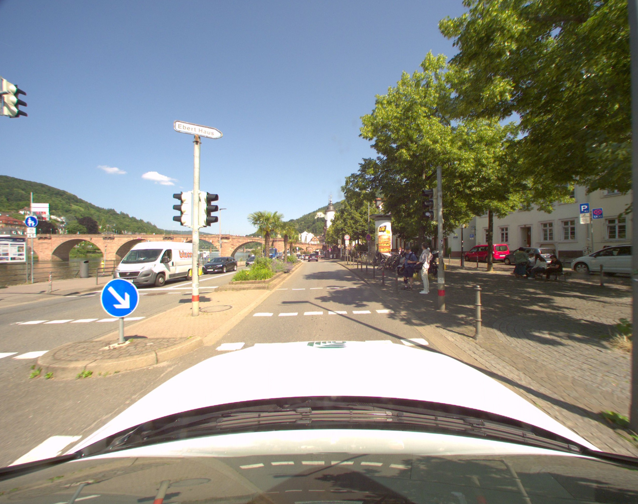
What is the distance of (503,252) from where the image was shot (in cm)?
2246

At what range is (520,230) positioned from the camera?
2548 centimetres

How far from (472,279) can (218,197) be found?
10.7m

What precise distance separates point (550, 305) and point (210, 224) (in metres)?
8.96

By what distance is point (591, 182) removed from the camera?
3.45m

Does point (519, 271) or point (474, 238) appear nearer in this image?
point (519, 271)

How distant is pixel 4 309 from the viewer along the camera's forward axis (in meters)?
7.54

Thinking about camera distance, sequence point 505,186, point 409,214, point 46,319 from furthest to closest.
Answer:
point 409,214 > point 505,186 > point 46,319

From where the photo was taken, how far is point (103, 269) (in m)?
16.6

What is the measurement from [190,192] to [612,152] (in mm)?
7636

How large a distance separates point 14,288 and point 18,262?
1.91 metres

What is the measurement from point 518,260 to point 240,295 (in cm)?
1298

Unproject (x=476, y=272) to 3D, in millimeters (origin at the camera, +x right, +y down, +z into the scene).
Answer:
(9146, 1273, 14281)

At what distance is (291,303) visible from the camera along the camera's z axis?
727 centimetres

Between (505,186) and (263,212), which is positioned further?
(263,212)

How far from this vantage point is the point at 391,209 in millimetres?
12051

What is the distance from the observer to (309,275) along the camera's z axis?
51.1ft

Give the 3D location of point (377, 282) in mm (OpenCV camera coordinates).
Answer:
(2447, 1401, 10709)

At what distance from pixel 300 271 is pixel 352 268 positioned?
4118mm

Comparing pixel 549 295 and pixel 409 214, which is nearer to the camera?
pixel 549 295

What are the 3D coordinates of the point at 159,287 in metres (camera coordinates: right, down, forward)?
(-8.36, 1.84, 12.16)

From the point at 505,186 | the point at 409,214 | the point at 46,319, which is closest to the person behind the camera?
the point at 46,319

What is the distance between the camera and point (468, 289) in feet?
27.8
